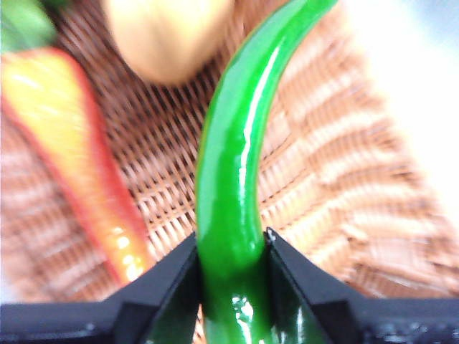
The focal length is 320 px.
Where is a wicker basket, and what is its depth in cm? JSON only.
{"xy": [343, 193], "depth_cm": 19.8}
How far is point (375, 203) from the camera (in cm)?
18.3
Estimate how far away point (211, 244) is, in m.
0.10
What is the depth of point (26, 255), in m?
0.15
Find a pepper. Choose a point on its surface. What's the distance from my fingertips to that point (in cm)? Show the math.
Where the fingertips would meet: at (234, 238), depth ≈ 13.3 cm
Pepper: at (46, 96), depth ≈ 15.9 cm
Ahead = object depth − fingertip depth = 15.9 − 13.3 = 2.6 cm
Right of the fingertips ≈ -9.1 cm
Down from the fingertips ≈ -6.4 cm
Distance = √(ahead² + right² + down²) = √(2.6² + (-9.1)² + (-6.4)²) = 11.4 cm
